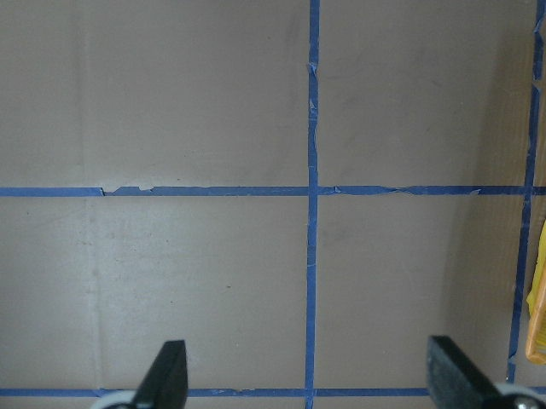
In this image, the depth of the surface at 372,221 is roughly 43.5 cm.
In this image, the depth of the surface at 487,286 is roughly 44.6 cm.
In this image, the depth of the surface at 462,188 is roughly 43.1 cm.
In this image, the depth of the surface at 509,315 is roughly 45.0 cm.
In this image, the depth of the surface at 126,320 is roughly 45.0 cm.
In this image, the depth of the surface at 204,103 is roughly 41.8 cm.
